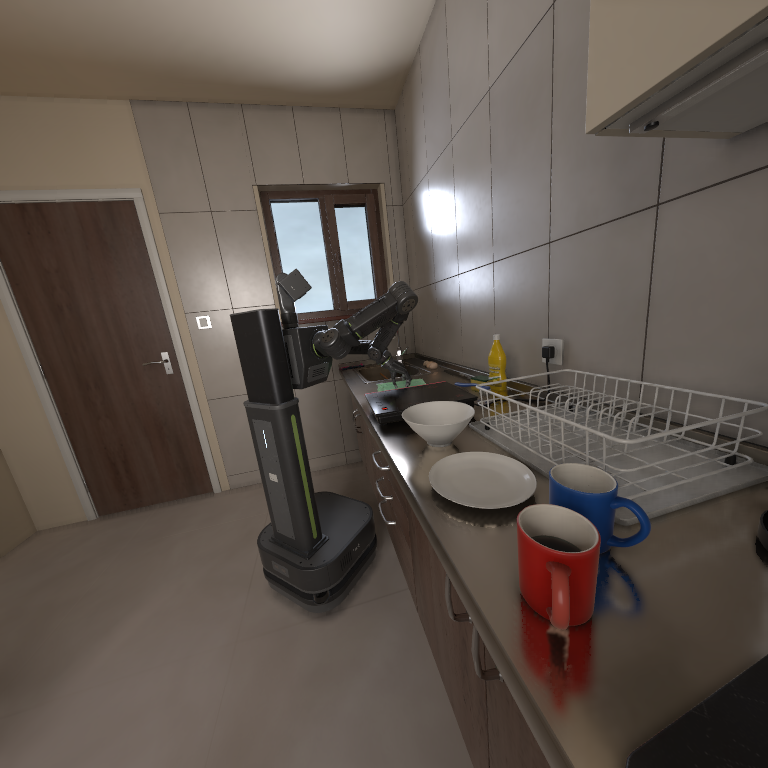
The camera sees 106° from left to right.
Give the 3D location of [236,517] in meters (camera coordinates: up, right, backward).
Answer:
(-0.859, -0.949, -1.855)

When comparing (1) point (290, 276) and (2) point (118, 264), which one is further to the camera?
(2) point (118, 264)

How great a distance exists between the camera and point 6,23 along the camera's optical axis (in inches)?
47.21

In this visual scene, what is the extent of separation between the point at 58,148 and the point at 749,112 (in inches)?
110.21

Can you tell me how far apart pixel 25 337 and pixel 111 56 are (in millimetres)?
1583

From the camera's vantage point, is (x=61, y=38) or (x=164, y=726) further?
(x=61, y=38)

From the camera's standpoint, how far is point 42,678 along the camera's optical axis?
1.055m

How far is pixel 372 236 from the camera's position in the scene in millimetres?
2146

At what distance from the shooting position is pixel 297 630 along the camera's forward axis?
1.121 m

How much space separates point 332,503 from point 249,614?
0.536 m

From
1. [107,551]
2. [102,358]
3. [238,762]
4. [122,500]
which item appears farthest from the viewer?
[122,500]

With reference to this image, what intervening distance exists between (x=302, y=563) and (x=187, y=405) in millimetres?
1494

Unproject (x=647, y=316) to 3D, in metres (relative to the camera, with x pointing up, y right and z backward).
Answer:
(0.159, 0.621, -0.679)

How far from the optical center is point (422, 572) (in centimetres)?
86.9

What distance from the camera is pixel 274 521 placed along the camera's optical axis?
1.216 meters

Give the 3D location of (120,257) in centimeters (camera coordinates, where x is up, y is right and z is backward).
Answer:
(77.8, -162.1, -177.3)

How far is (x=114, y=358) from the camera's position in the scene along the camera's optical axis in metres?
1.867

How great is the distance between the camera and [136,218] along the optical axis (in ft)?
5.755

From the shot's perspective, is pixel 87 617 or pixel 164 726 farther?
pixel 87 617

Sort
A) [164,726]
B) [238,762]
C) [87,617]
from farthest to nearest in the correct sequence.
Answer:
[87,617] > [164,726] > [238,762]

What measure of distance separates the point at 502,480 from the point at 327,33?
211.6cm

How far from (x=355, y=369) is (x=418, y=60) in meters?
1.751

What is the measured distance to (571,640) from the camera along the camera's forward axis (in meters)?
0.296
